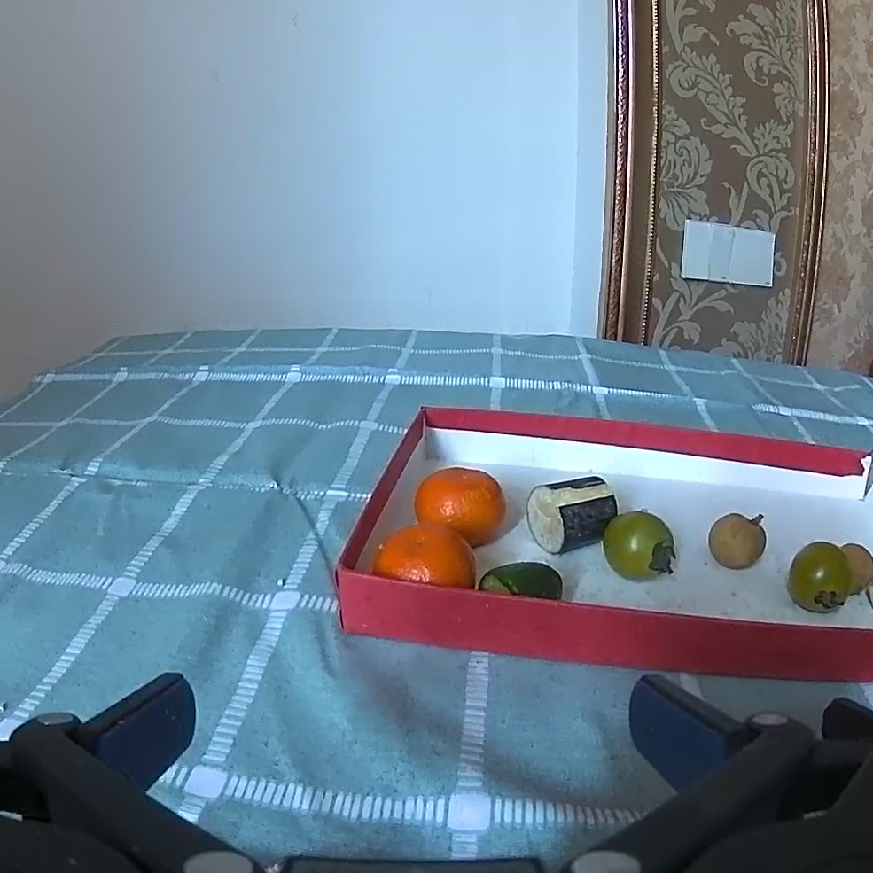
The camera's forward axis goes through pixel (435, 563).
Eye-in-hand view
### Give me the signed offset of the dark eggplant chunk from the camera along each of the axes x right, y up, z backward, in cm.
(7.6, 0.1, -30.9)

